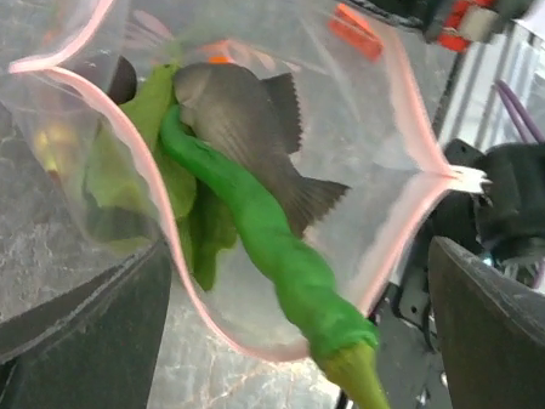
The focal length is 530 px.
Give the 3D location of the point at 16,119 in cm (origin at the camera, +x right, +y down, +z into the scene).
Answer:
(-20.0, -6.7, 41.9)

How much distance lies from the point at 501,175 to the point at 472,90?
0.226 m

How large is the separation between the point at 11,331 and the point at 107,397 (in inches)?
0.99

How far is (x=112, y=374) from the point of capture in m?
0.105

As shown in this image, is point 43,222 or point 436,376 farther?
point 436,376

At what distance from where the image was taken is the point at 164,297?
0.142 meters

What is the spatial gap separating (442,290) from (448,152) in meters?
0.427

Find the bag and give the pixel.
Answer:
[352,132]

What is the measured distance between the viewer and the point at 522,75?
60.0 centimetres

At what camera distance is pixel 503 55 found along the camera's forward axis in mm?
601

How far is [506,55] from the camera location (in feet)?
1.977

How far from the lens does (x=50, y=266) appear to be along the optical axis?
15.49 inches

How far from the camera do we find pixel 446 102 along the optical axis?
0.555m

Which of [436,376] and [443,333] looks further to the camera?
[436,376]

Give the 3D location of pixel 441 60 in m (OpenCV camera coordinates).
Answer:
(0.190, -0.162, 0.571)

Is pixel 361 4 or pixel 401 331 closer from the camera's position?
pixel 361 4

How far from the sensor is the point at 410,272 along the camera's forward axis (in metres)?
0.472

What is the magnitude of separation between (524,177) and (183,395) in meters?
0.296
